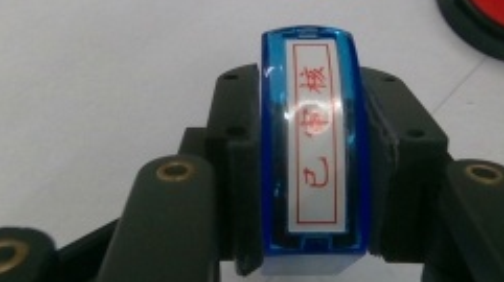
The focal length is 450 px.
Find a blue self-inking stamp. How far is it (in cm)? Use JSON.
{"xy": [314, 161], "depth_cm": 9.7}
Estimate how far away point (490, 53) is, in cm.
18.8
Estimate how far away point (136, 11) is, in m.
0.19
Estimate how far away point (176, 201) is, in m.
0.07
